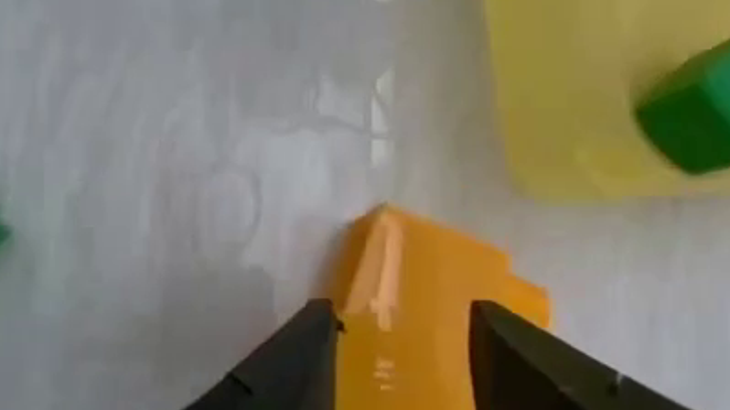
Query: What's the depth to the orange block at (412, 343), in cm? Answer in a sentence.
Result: Relative to the camera, the orange block at (412, 343) sits at a depth of 14 cm.
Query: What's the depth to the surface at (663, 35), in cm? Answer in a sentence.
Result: Relative to the camera, the surface at (663, 35) sits at a depth of 22 cm.
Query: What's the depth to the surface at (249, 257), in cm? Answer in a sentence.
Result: Relative to the camera, the surface at (249, 257) sits at a depth of 17 cm.
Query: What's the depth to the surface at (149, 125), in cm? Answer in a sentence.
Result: Relative to the camera, the surface at (149, 125) sits at a depth of 17 cm.
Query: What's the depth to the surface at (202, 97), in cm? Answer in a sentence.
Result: Relative to the camera, the surface at (202, 97) sits at a depth of 18 cm.
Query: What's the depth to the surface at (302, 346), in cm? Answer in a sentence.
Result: Relative to the camera, the surface at (302, 346) sits at a depth of 8 cm.
